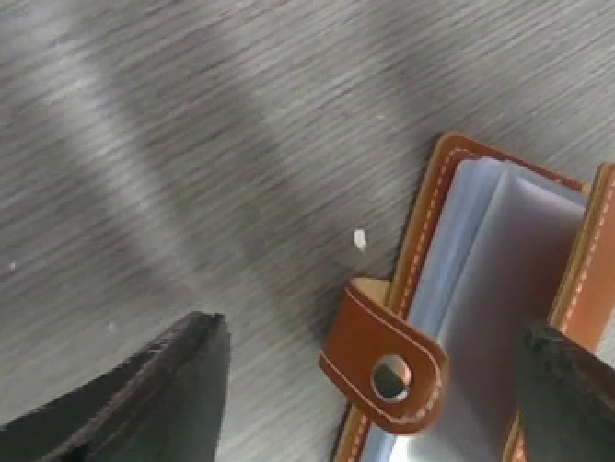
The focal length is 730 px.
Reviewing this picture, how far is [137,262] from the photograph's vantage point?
15.4cm

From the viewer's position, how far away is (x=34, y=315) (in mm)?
147

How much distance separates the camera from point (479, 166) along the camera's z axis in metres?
0.181

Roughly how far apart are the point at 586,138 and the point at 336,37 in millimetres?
91

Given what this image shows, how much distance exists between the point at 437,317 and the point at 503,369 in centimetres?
2.1

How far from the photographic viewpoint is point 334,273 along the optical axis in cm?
17.8

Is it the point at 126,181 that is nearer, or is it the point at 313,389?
the point at 126,181

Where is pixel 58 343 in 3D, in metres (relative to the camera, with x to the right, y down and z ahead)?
(-0.050, 0.023, 0.150)

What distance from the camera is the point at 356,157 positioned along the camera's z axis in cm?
17.3

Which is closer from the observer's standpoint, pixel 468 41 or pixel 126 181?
pixel 126 181

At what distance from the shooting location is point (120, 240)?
0.151 meters

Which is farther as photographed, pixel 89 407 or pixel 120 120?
pixel 120 120

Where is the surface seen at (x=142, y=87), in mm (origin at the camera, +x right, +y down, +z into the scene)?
(-32, -28, 146)

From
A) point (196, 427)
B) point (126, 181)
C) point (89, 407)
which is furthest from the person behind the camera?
point (126, 181)

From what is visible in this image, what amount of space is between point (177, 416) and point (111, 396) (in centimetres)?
1.8

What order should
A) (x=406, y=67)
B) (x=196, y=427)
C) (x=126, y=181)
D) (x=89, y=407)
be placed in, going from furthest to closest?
(x=406, y=67), (x=126, y=181), (x=196, y=427), (x=89, y=407)

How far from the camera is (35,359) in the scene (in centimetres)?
14.9

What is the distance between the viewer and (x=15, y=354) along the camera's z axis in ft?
0.482

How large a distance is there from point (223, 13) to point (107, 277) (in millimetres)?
58

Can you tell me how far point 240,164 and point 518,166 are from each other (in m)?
0.076

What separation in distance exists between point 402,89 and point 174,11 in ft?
0.189

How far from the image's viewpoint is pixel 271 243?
168mm

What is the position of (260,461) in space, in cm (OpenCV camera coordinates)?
(-1.1, 5.7, 18.1)
